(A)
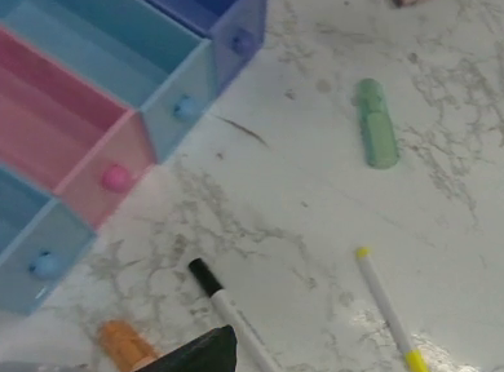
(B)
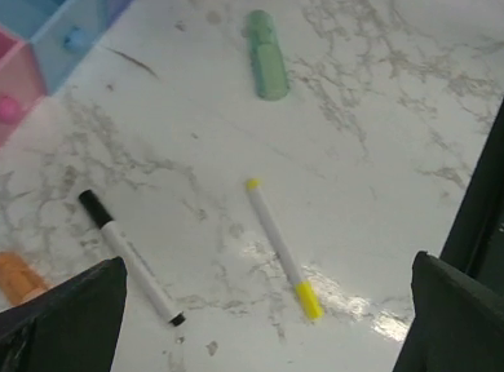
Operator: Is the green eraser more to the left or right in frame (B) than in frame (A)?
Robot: left
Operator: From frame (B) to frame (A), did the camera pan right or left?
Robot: left
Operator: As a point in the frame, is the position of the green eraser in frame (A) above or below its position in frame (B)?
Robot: below
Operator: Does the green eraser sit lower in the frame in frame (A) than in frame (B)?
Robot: yes
